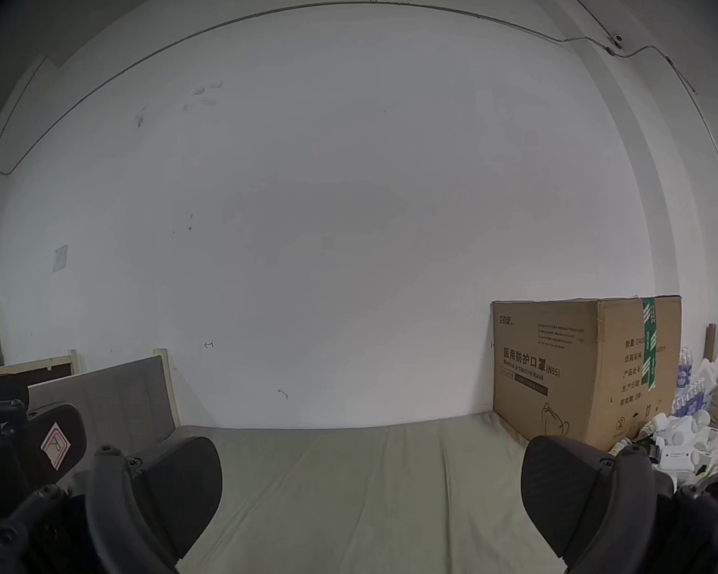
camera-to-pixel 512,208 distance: 1.091 m
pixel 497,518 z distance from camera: 0.396 m
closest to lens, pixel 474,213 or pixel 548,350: Pixel 548,350
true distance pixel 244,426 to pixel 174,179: 1.265 m
